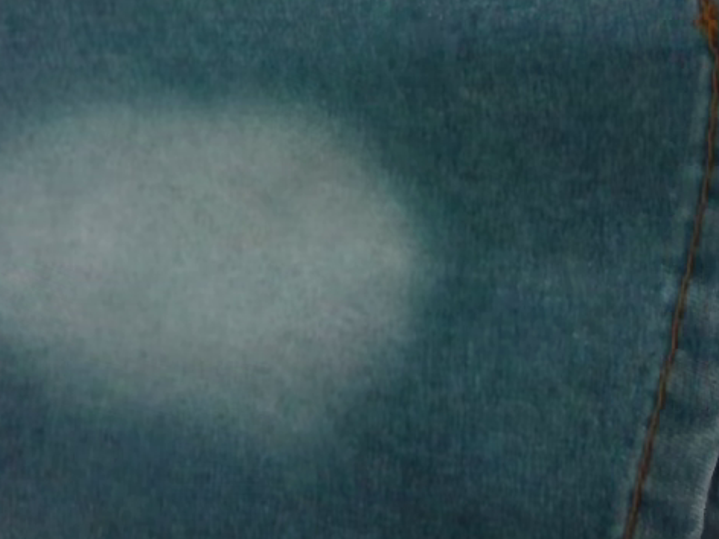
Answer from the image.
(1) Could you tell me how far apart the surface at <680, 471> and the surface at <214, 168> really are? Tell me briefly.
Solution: ~6.0 inches
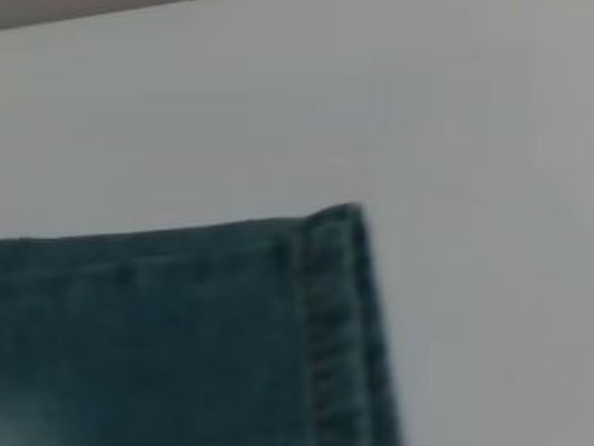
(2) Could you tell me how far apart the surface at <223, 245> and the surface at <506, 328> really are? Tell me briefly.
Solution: ~3.9 inches
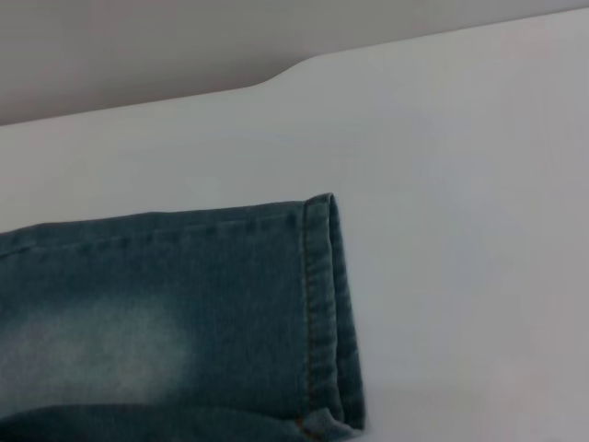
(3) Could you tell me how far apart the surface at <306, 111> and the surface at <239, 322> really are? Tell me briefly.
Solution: ~6.7 inches
